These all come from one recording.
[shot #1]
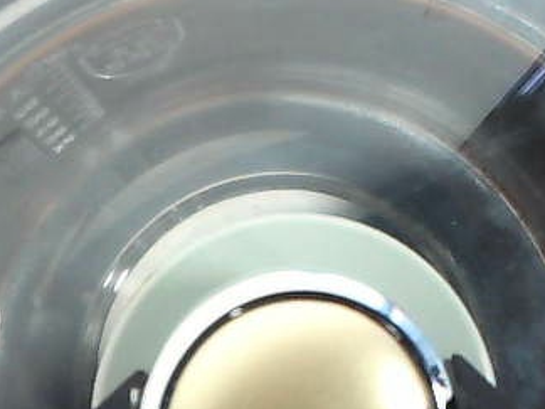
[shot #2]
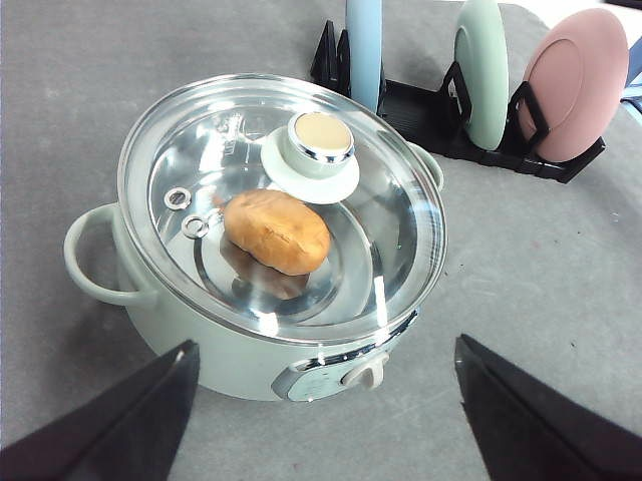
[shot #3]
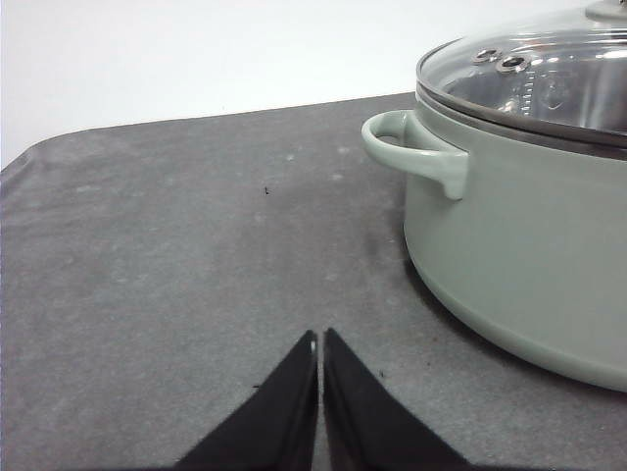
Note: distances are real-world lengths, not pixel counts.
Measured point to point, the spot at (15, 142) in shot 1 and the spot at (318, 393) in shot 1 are 127 mm apart.
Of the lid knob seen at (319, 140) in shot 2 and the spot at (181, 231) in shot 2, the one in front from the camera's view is the lid knob seen at (319, 140) in shot 2.
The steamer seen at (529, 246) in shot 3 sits 202 mm from the camera.
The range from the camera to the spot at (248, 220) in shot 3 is 425 mm.
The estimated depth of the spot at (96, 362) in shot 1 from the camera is 243 mm.
